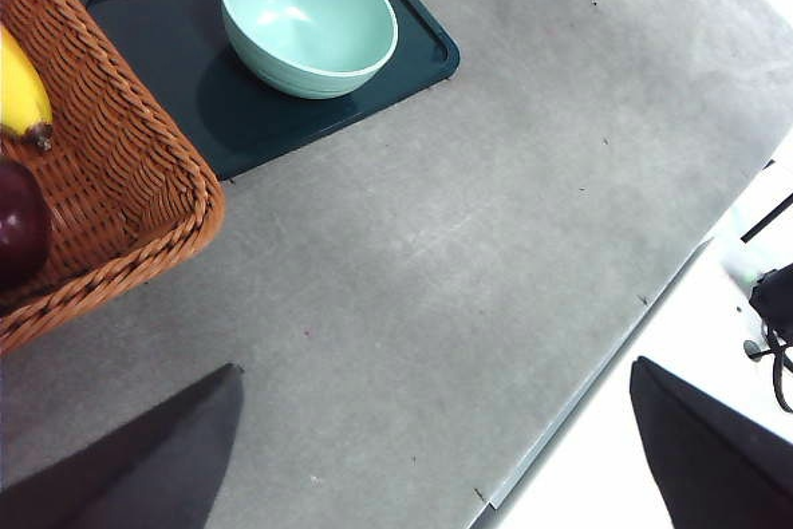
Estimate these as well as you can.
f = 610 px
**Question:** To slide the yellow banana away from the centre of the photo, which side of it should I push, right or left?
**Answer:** right

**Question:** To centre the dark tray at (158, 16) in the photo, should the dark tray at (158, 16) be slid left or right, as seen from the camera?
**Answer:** right

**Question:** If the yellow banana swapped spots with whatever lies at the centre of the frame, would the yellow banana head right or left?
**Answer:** right

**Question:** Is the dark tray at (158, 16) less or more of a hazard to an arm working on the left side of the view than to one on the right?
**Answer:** more

